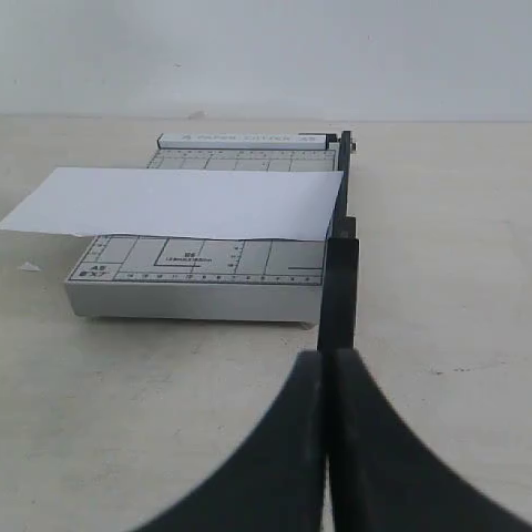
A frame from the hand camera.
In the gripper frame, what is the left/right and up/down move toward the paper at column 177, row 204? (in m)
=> The gripper should go 0.120m left and 0.055m down.
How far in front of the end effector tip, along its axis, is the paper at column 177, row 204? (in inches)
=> Around 13.0in forward.
